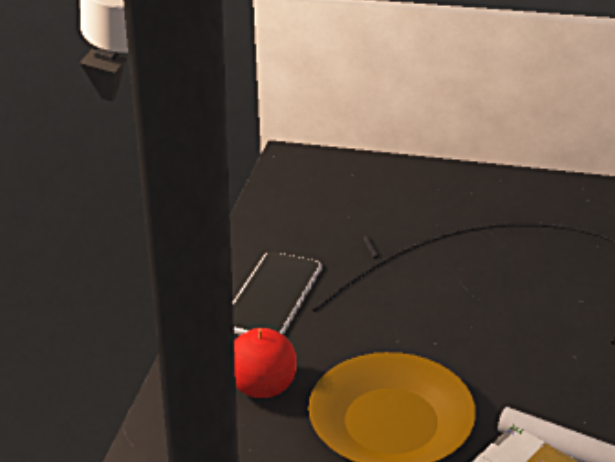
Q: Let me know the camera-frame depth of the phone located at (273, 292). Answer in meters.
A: 1.38 metres
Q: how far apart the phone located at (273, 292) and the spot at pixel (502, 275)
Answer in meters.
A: 0.26 metres
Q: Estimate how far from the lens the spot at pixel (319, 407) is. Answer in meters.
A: 1.22 metres
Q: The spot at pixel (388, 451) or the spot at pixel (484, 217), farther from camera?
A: the spot at pixel (484, 217)
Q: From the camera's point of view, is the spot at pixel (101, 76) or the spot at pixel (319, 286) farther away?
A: the spot at pixel (319, 286)
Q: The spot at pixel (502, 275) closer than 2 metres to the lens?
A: yes
